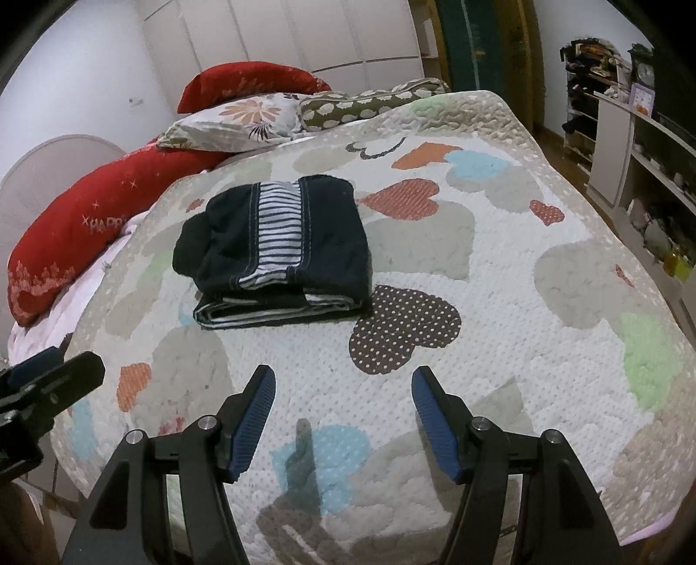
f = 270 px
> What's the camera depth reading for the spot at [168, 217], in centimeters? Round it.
46 centimeters, roughly.
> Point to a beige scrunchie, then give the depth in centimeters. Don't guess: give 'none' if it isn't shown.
none
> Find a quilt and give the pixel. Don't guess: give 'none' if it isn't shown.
[500, 295]
